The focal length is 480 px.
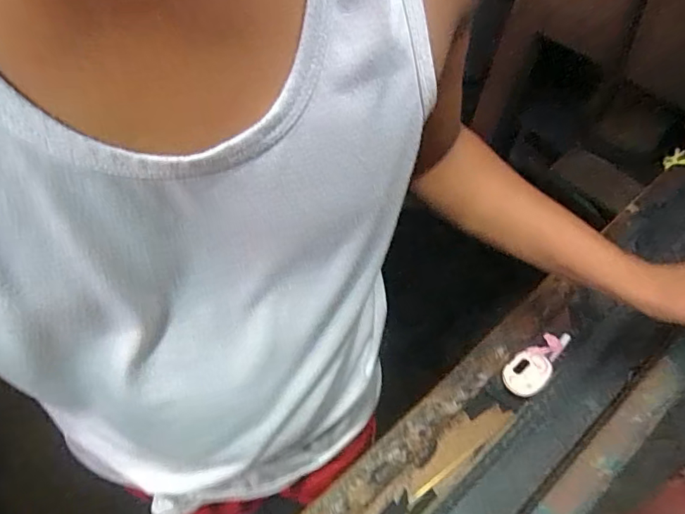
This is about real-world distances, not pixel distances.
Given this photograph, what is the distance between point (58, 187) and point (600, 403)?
20.21 inches

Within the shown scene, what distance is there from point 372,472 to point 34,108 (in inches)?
16.75

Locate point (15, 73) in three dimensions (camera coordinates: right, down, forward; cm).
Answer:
(-11.6, -6.5, 16.6)

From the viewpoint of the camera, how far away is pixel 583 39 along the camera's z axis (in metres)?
1.113

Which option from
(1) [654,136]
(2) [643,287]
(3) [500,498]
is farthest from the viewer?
(1) [654,136]

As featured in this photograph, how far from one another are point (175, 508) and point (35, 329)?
0.304 meters

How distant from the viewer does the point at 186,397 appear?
1.049 ft

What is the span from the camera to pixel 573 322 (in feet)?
1.987

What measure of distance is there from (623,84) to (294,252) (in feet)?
3.725

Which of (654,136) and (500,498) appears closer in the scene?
(500,498)

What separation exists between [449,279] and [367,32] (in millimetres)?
452

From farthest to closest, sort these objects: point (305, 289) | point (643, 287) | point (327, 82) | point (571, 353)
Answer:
point (571, 353) > point (643, 287) > point (305, 289) > point (327, 82)

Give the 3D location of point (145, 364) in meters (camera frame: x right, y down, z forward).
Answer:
(-0.121, 0.066, 0.291)

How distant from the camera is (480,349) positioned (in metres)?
0.547

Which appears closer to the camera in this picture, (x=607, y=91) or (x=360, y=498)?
(x=360, y=498)

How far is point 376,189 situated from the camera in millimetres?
272

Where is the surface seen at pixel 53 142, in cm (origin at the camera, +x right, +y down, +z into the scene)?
(-11.1, -4.4, 18.1)

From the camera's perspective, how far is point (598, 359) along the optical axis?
0.550 metres

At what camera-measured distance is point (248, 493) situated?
1.678ft

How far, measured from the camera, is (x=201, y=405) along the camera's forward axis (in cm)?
32.9

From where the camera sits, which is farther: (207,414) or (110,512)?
(110,512)

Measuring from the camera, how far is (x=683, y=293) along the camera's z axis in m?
0.389

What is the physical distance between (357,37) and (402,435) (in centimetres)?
40.0
